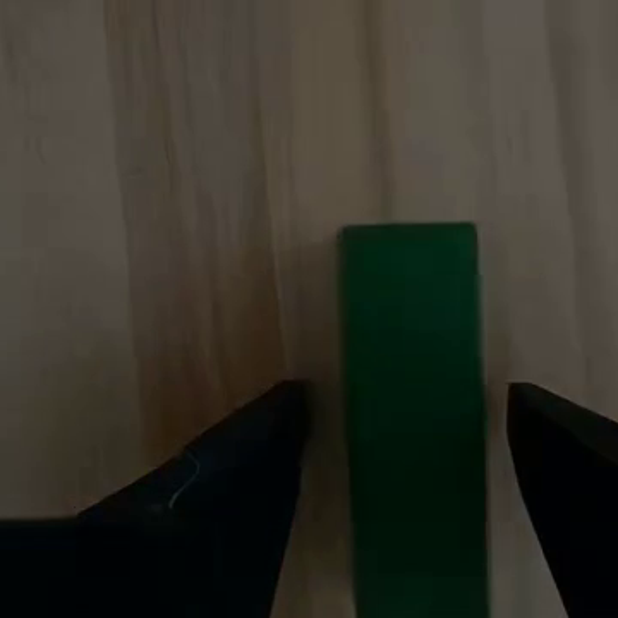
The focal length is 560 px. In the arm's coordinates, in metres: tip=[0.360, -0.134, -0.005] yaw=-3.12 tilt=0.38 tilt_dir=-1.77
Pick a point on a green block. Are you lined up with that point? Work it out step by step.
Green block: at (409, 412)
Where the gripper would land: (408, 406)
Offset right in the image ~ -0.003 m
Offset up in the image ~ 0.001 m
Image right, in the arm's axes = (cos(yaw), sin(yaw)) = (cos(-3.12), sin(-3.12)) = (-1.000, -0.022)
Image up, in the arm's axes = (-sin(yaw), cos(yaw)) = (0.022, -1.000)
Move = offset right * image right + offset up * image up = -0.003 * (-1.000, -0.022) + 0.001 * (0.022, -1.000) = (0.003, -0.001) m
Goal = tip + move = (0.360, -0.134) + (0.003, -0.001) = (0.363, -0.135) m
Length of the move = sqrt(0.003**2 + (-0.001)**2) = 0.003 m
Lined up (within 0.02 m)? 0.003 < 0.02, so yes
